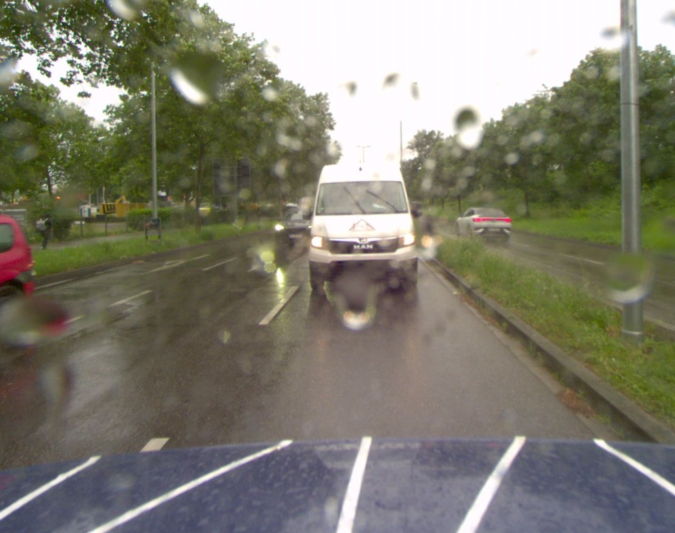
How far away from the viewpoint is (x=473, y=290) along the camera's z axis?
736 centimetres

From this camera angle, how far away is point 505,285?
732 centimetres

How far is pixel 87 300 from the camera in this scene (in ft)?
30.5

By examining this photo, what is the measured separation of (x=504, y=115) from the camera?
122 feet

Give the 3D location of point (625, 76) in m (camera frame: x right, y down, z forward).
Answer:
(2.70, -1.76, 3.88)

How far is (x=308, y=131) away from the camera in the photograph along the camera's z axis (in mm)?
46109

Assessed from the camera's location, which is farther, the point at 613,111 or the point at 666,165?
the point at 613,111

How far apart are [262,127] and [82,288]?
13.3 m

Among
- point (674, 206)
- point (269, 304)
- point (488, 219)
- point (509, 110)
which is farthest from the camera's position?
point (509, 110)

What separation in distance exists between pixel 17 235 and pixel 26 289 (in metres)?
0.84

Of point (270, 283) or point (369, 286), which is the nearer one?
point (369, 286)

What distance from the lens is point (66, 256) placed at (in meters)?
15.1

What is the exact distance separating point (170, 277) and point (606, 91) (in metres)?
21.7

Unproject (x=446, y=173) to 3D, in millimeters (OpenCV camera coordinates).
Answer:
(15913, -13538, 63697)

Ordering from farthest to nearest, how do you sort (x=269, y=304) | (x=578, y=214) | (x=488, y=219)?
(x=578, y=214) → (x=488, y=219) → (x=269, y=304)

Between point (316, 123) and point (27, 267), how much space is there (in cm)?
4040

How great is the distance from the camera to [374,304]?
25.7 feet

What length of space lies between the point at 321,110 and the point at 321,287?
42.0m

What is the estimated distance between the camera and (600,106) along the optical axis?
21334 millimetres

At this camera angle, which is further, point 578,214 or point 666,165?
point 578,214

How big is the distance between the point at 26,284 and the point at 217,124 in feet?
57.0

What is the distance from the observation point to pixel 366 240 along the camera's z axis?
25.6 feet

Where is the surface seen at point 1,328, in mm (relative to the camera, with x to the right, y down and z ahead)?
(-4592, 806, 6739)
